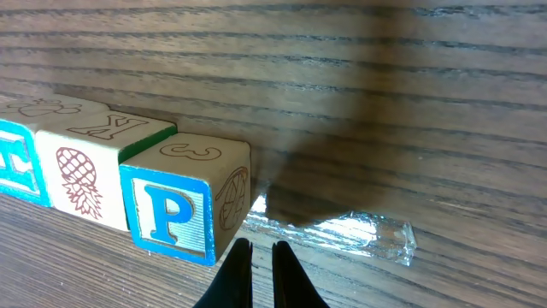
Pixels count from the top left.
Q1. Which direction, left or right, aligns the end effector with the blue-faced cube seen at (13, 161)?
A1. left

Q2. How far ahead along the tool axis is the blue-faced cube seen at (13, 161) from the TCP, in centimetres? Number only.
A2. 0.9

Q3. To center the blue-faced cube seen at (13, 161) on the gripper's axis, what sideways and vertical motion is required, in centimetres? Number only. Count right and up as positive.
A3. [-8.5, 3.1]

